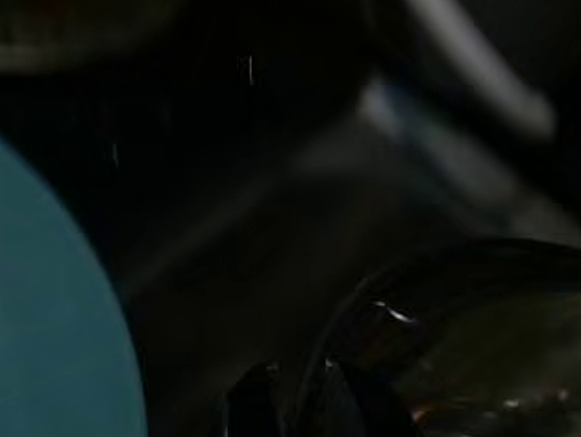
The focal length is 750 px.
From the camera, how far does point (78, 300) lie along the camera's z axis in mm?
162

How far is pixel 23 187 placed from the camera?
175 millimetres

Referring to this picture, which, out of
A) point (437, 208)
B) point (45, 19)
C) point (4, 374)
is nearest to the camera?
point (4, 374)

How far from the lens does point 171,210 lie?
248 mm

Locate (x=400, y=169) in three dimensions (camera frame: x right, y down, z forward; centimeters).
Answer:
(4.8, -2.2, 33.3)

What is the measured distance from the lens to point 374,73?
358 mm

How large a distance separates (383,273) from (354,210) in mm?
163

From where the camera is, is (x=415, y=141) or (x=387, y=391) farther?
(x=415, y=141)

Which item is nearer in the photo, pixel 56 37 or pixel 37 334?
pixel 37 334

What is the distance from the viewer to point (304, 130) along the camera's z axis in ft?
1.03

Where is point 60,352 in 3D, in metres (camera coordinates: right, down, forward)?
(-0.050, 0.029, 0.155)

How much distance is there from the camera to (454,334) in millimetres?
174

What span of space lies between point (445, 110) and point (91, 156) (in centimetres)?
18.7

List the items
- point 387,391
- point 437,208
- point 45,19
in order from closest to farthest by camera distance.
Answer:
point 387,391 < point 45,19 < point 437,208

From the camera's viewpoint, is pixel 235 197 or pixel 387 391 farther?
pixel 235 197

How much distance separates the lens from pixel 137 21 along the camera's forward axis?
26.3 cm

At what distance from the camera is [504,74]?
326mm

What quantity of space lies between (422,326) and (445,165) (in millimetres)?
191

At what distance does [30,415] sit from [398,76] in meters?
0.26

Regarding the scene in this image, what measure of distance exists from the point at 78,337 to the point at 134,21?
142 millimetres

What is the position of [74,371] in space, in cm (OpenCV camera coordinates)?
(-4.6, 3.2, 15.3)

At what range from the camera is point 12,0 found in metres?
0.24

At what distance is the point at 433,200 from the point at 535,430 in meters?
0.15
